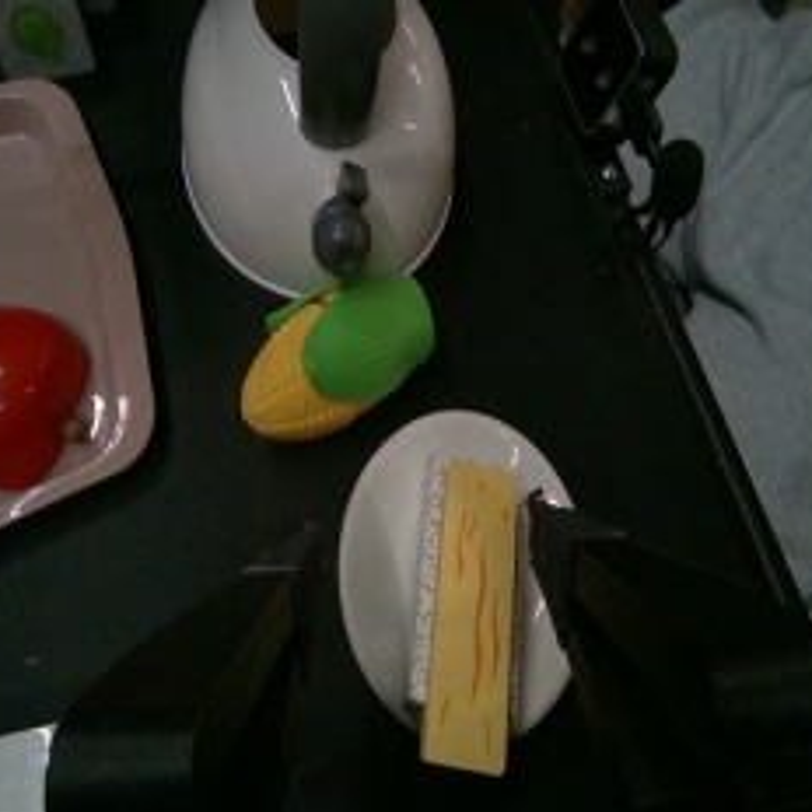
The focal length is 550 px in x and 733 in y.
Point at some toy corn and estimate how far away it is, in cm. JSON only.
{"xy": [330, 355], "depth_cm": 18.1}
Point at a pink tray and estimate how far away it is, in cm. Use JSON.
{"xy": [43, 222], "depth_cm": 21.7}
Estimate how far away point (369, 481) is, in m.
0.20
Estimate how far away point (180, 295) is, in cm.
21.9
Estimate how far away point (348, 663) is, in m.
0.19
